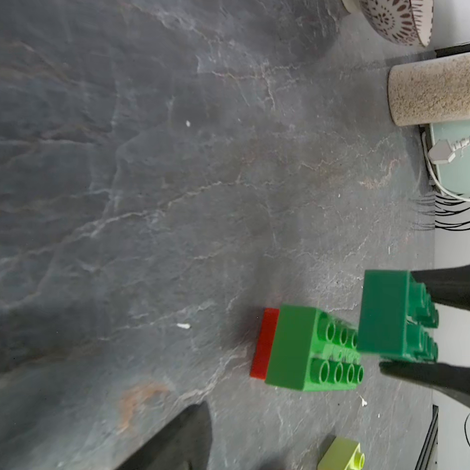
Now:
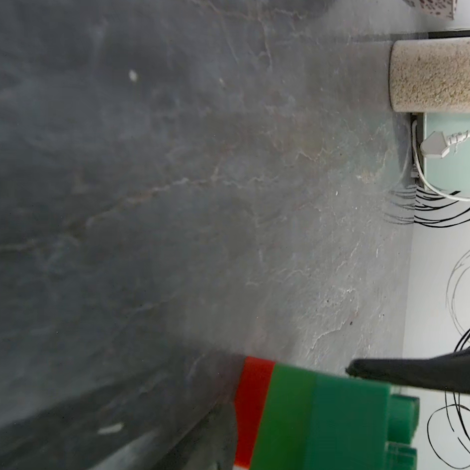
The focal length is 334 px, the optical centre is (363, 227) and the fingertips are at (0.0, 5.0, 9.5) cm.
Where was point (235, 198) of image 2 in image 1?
[253, 195]
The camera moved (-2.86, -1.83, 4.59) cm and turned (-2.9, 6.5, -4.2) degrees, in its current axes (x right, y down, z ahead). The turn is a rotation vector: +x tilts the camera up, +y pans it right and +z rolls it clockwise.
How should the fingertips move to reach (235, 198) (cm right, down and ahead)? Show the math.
In image 1: (253, 195)
Lens distortion: small
Without the rotation = (253, 195) rotated by (2.9, -6.5, 4.2) degrees = (212, 166)
Shift in y = 166 - 198 = -32 px
Pixels from centre = 166 - 227 = -61 px
Depth = (focal length * move down - pixels from centre * move ahead) / shift = (334 * (-1.83) - (-61) * 4.59) / (-32) = (-611.22 - (-279.99)) / (-32) = -331.23 / (-32) = 10.4 cm
Right of the camera = (x - centre x) * depth / focal length = (235 - 363) * 10.4 / 334 = -4.0 cm
Down from the camera = (y - centre y) * depth / focal length = (198 - 227) * 10.4 / 334 = -0.9 cm
From the fingertips = (right, down, depth) - fingertips = (-4.0, -0.9, 10.4) - (0.0, 5.0, 9.5) = (-4.0, -5.9, 0.9) cm
If I closed now, would that point be between the fingertips? no
